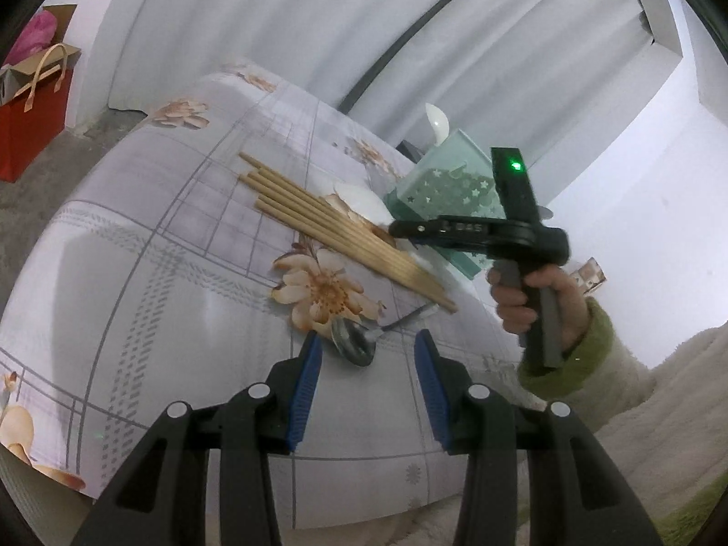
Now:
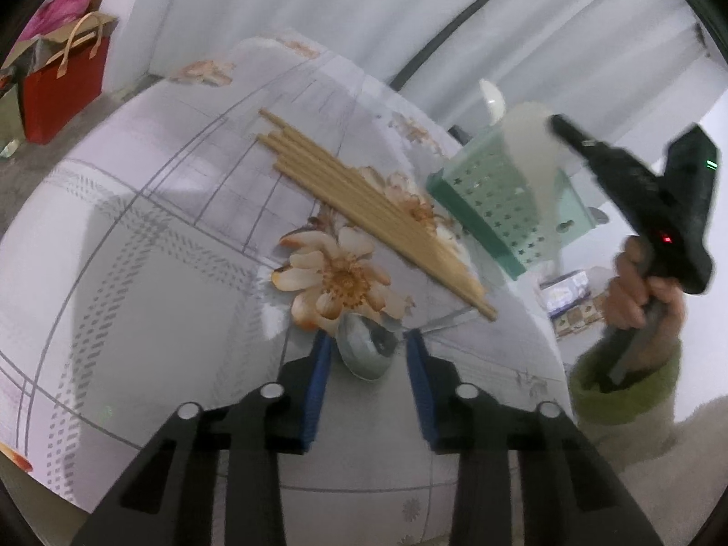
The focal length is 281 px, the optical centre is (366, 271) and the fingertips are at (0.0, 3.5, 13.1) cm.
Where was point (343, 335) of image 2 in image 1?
[334, 331]
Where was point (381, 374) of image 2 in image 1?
[369, 362]
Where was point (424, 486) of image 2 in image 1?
[421, 453]
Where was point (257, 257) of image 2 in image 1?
[258, 279]
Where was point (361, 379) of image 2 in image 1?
[355, 367]
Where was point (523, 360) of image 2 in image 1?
[487, 346]
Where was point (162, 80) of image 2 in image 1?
[144, 120]
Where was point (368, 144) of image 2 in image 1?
[330, 171]
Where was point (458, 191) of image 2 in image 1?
[412, 207]
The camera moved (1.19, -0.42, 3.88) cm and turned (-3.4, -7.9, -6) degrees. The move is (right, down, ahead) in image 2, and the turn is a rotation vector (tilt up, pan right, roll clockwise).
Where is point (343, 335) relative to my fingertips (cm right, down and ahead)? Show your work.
Match in image 1: (334, 331)
Lens distortion: small
With the camera's turn undone = (334, 331) rotated by (3.4, 7.9, 6) degrees = (368, 312)
Shift in x = 368 − 343 = 25 px
Pixels from centre = 368 − 366 = 2 px
Depth = (focal length × move right − pixels from centre × move ahead) ÷ shift = (281 × 1.19 − 2 × 3.88) ÷ 25 = (334.39 − 7.76) ÷ 25 = 326.63 ÷ 25 = 13.1 cm
Right of the camera = (x − centre x) × depth ÷ focal length = (343 − 366) × 13.1 ÷ 281 = -1.1 cm
Down from the camera = (y − centre y) × depth ÷ focal length = (335 − 271) × 13.1 ÷ 281 = 3.0 cm
From the fingertips = (right, down, depth) − fingertips = (-1.1, 3.0, 13.1) − (0.0, 3.5, 13.1) = (-1.1, -0.5, 0.0) cm
Is that point where the fingertips would close? yes
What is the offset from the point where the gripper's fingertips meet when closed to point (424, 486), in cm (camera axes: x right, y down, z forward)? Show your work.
Match in image 1: (421, 453)
Lens distortion: too large to triangulate
Depth by eye ≈ 12.2 cm
Right of the camera ≈ 3.3 cm
Down from the camera ≈ 12.2 cm
From the fingertips = (right, down, depth) − fingertips = (3.3, 12.2, 12.2) − (0.0, 3.5, 13.1) = (3.3, 8.7, -0.9) cm
Is that point where the fingertips would close? no
